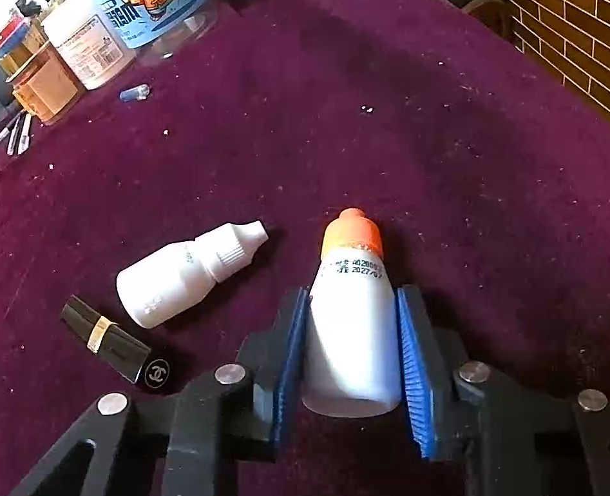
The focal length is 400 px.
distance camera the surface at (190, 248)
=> Roughly 15.0 centimetres.
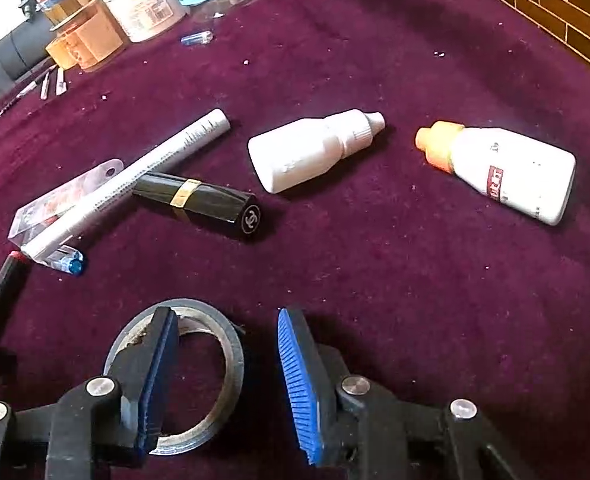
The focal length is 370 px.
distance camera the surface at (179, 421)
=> Roughly 11.8 centimetres.
